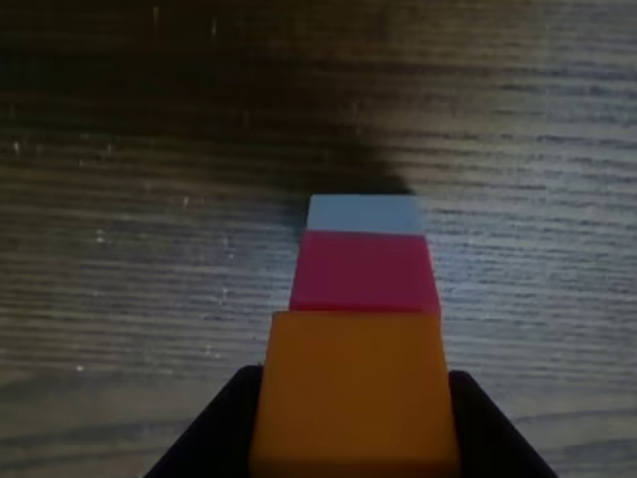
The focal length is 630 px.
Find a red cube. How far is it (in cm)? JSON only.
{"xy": [360, 274], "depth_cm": 11.7}
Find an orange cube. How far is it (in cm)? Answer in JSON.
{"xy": [350, 395], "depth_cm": 8.4}
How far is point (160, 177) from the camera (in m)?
0.153
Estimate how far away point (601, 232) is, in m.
0.158
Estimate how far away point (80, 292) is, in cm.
16.4
